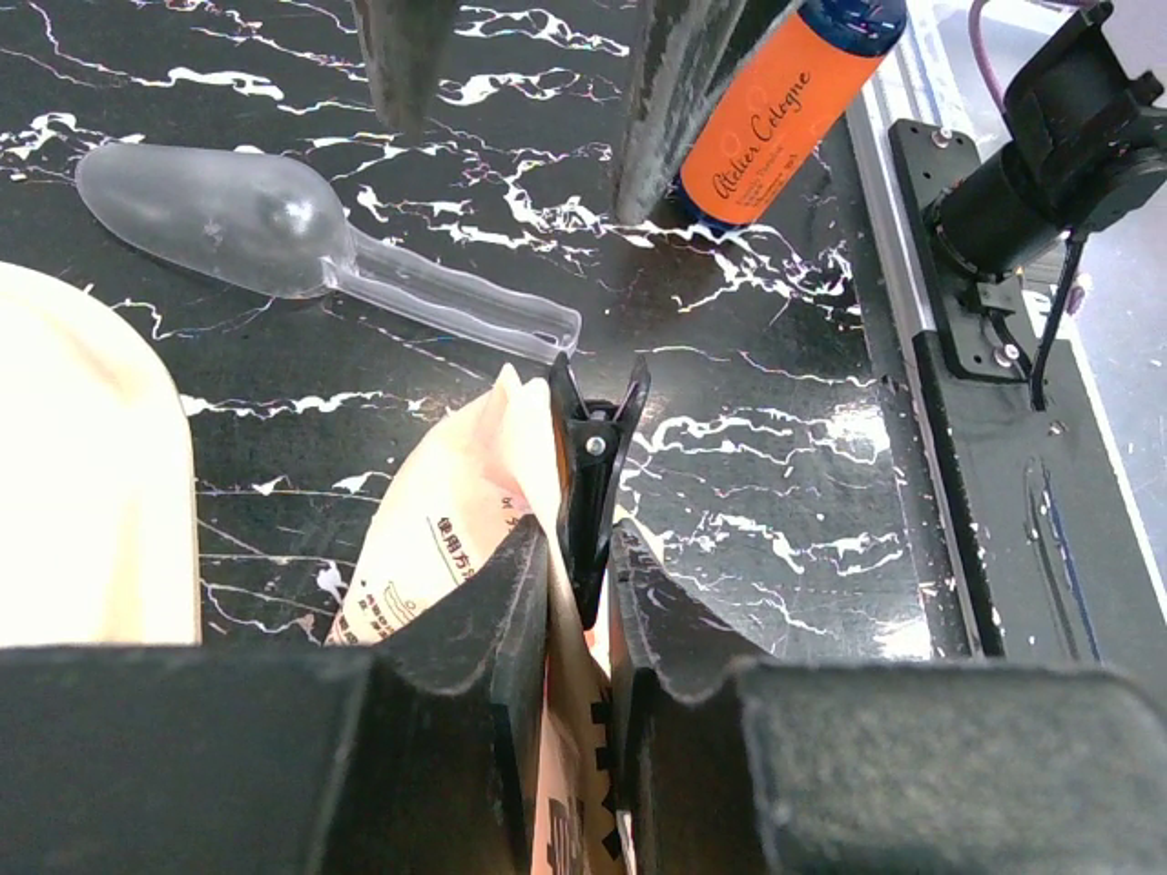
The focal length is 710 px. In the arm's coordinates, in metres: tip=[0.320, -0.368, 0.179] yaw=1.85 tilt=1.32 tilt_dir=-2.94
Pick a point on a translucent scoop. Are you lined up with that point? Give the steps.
Translucent scoop: pixel (258, 223)
Going straight down, the gripper lands at: (576, 536)
Gap right in the picture ≈ -0.109 m
Gap up in the picture ≈ 0.163 m
Picture right, in the arm's axes = (cos(yaw), sin(yaw)) = (cos(1.85), sin(1.85)) = (-0.276, 0.961)
Picture up, in the arm's axes = (-sin(yaw), cos(yaw)) = (-0.961, -0.276)
Move = gap right · picture right + gap up · picture up = -0.109 · (-0.276, 0.961) + 0.163 · (-0.961, -0.276) = (-0.127, -0.150) m
New position = tip + move = (0.320, -0.368) + (-0.127, -0.150) = (0.193, -0.518) m
Length of the move = √((-0.127)² + (-0.150)²) = 0.197 m
Lined up (within 0.02 m)? 0.197 ≥ 0.02, so no
